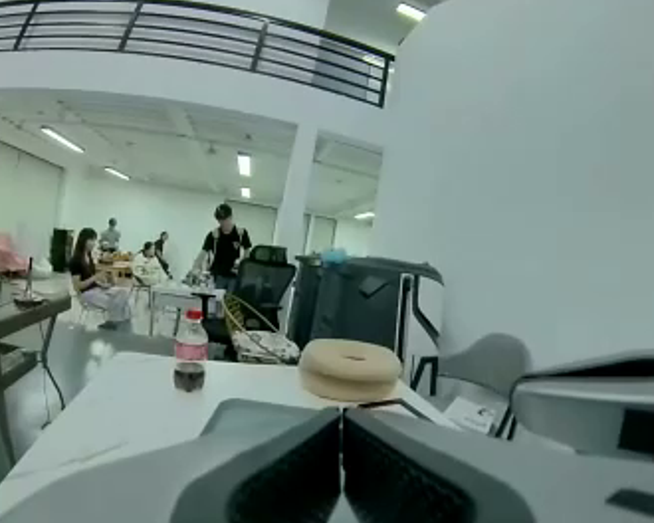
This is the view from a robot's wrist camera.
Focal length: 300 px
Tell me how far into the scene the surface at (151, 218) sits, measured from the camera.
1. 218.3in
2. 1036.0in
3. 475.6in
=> 1. 218.3in
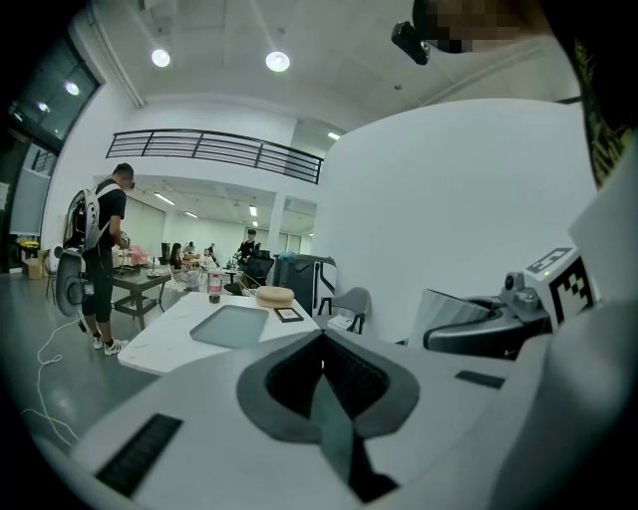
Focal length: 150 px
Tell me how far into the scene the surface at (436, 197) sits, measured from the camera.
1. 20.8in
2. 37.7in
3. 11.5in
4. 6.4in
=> 2. 37.7in
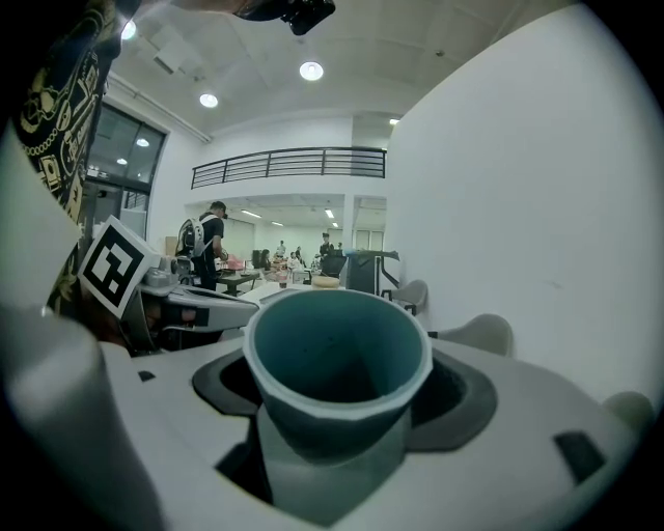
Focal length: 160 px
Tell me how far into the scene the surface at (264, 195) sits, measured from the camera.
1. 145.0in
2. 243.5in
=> 1. 145.0in
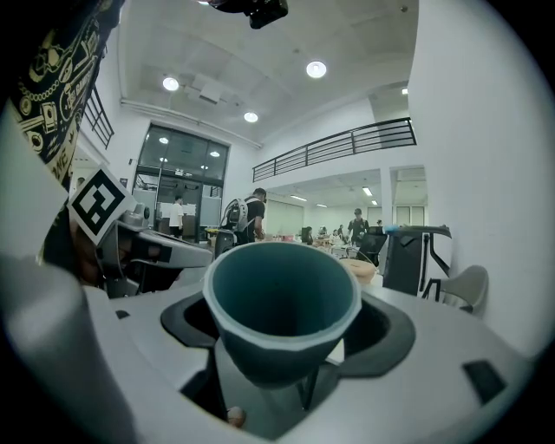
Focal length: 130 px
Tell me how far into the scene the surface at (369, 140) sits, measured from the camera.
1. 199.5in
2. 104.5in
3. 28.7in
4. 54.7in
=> 2. 104.5in
